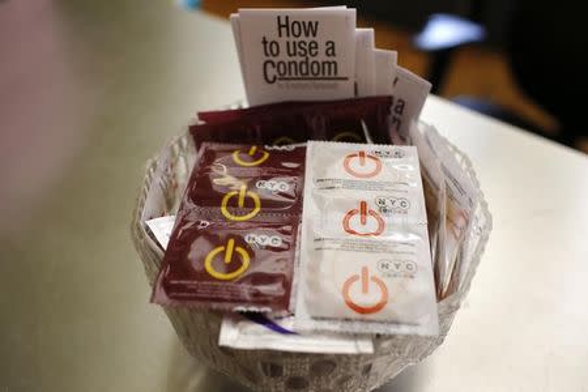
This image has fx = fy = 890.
Estimate the real-world distance between the red condom packet at (299, 123) and the small printed card at (297, 54).
A. 0.019 m
B. 0.039 m
C. 0.081 m
B
What depth would a depth sensor at the camera report for the small printed card at (297, 54)?
A. 0.235 m
B. 0.483 m
C. 0.114 m
B
depth of the red condom packet at (299, 123)
A. 0.880 m
B. 0.497 m
C. 0.158 m
D. 0.281 m
B
How far from the camera would you say pixel (263, 84) is?
A. 1.098 m
B. 0.500 m
B
From where the camera stands, is pixel (396, 295) or pixel (135, 268) closer?
A. pixel (135, 268)
B. pixel (396, 295)
B
Pixel (396, 295) to pixel (32, 222), how far?
A. 0.253 m
B. 0.151 m
A
